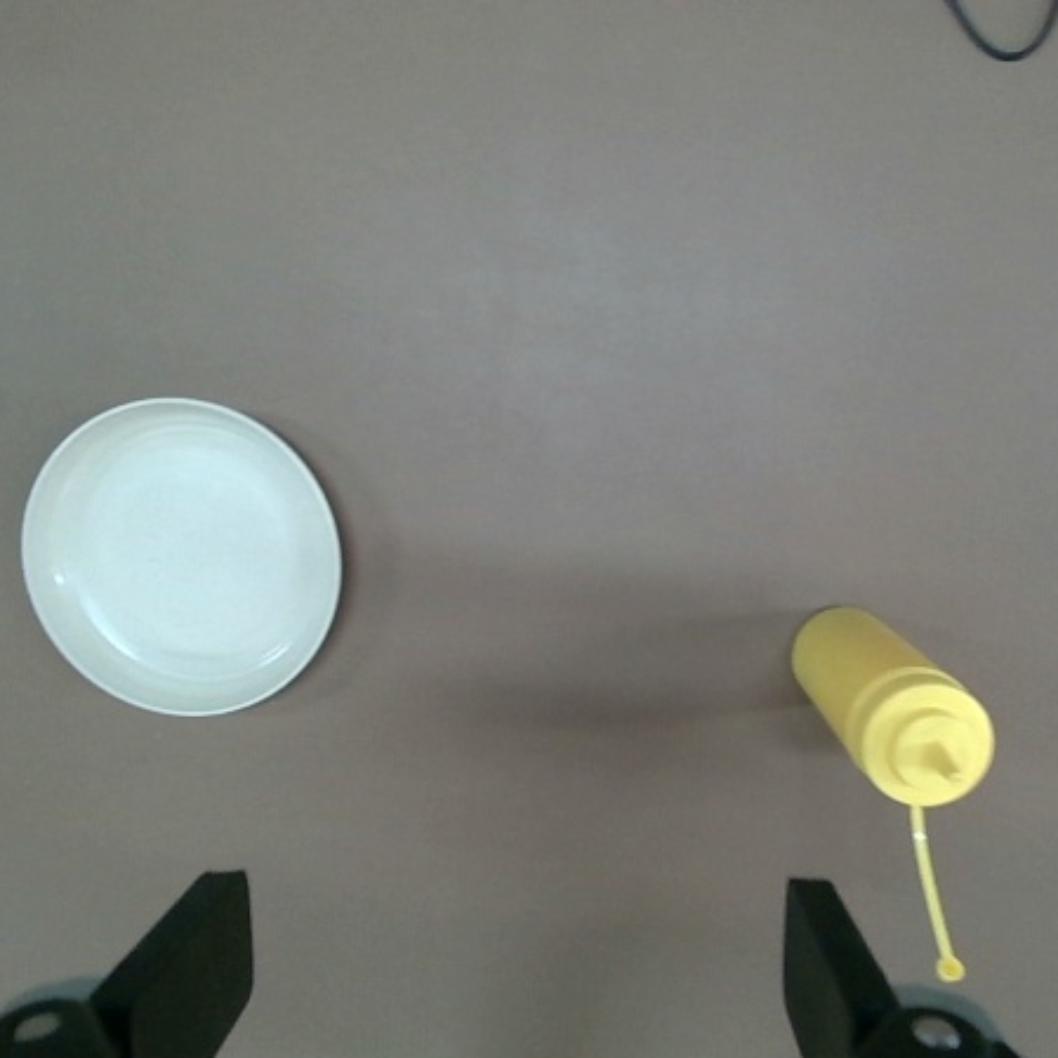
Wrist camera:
**To pick up the cream-white plate located at (x=184, y=559), how wide is it across (cm)? A rough figure will do.**
I'd estimate 20 cm.

